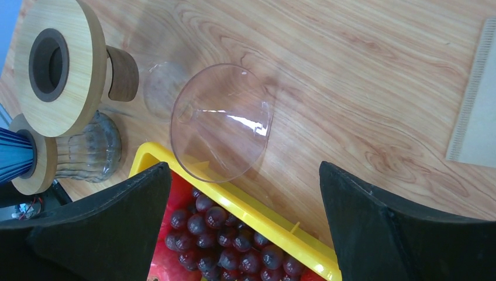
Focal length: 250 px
To reach the coffee filter @ column 474, row 99, the hand has to go right.
Looking down the gripper's axis, the fingertips are behind the coffee filter @ column 474, row 99 by 0.07 m.
